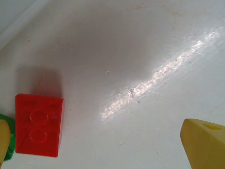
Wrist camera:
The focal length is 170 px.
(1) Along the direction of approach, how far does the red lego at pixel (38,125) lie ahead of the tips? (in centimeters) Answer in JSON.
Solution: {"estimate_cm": 2.1}
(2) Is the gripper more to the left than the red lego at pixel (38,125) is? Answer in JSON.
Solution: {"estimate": false}
